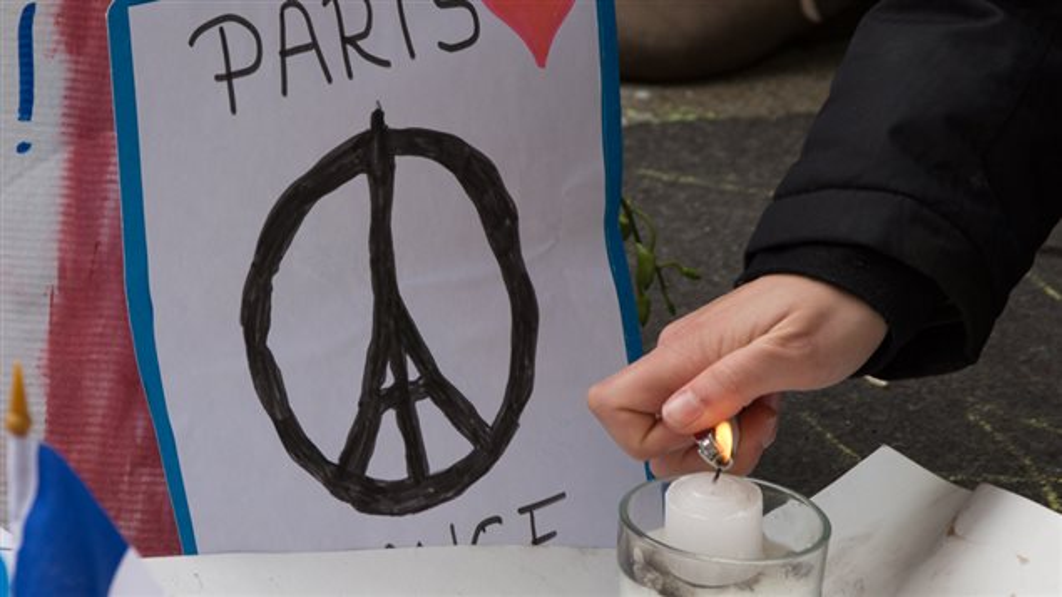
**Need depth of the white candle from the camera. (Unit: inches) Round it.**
40 in.

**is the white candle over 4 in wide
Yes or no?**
No.

